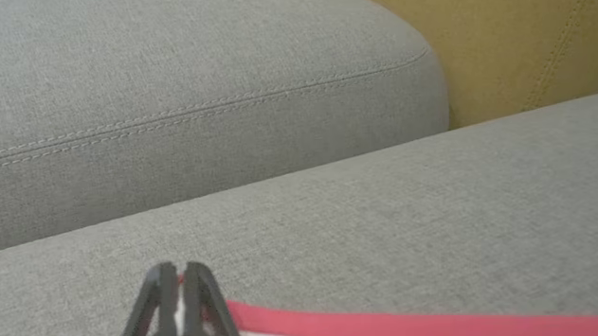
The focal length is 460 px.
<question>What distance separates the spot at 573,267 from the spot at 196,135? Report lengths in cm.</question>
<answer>~22.9 cm</answer>
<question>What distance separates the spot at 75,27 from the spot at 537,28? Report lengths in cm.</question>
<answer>~38.5 cm</answer>
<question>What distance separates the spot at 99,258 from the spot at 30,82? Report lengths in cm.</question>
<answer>~19.9 cm</answer>
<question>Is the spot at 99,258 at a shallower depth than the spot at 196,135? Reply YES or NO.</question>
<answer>YES</answer>
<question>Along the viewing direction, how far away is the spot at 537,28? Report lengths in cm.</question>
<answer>~46.5 cm</answer>
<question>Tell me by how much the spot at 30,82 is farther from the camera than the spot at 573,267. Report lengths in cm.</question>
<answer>~12.0 cm</answer>
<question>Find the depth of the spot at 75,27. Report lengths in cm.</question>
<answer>~35.0 cm</answer>
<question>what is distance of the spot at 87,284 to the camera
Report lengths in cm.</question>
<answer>~14.4 cm</answer>
